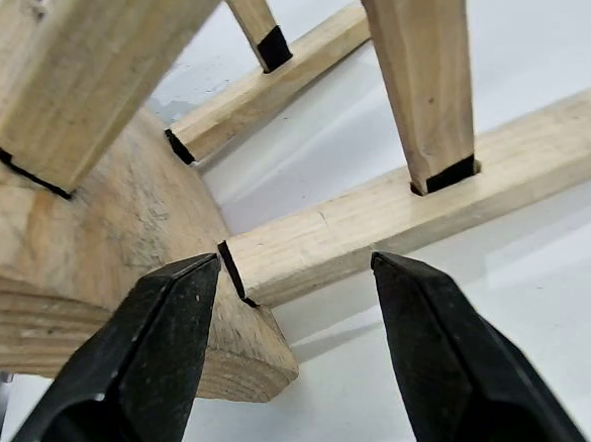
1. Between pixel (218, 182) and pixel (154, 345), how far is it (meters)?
approx. 0.195 meters
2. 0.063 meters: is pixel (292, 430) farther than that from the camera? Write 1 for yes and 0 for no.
1
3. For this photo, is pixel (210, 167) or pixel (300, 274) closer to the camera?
pixel (300, 274)
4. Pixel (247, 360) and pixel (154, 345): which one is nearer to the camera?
pixel (154, 345)
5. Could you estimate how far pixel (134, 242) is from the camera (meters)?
approx. 0.097 meters
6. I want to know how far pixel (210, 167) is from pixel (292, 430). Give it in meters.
approx. 0.202 meters
